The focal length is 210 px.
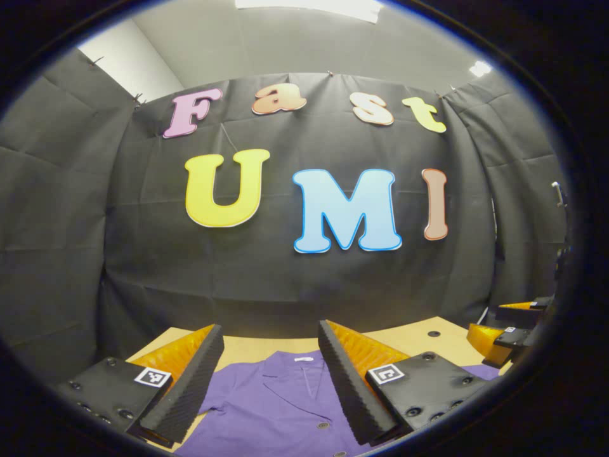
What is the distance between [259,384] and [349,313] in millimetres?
452

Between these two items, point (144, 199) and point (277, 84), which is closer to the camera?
point (144, 199)

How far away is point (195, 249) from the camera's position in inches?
27.53

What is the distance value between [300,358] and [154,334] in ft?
2.42

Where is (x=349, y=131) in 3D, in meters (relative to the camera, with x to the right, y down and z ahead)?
(0.209, -0.467, 0.769)

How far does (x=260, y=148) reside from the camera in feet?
2.57

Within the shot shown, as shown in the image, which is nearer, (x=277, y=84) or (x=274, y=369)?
(x=274, y=369)

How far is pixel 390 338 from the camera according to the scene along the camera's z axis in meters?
0.62

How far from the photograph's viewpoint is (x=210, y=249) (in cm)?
70.3

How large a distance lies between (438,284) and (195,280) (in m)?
1.06

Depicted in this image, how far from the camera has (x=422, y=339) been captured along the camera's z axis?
561mm

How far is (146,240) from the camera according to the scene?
27.16 inches

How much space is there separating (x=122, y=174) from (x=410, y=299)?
1.57 meters

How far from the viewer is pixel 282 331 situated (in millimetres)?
681

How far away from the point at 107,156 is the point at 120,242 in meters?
0.59

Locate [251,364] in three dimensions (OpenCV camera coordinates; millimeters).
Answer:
(-139, 473, 472)

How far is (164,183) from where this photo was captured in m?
0.73

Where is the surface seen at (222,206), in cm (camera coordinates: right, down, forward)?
(-31.6, -9.9, 73.6)

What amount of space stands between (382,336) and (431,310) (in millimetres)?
324

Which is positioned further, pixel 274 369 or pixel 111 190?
pixel 111 190

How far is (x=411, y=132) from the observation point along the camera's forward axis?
786 millimetres
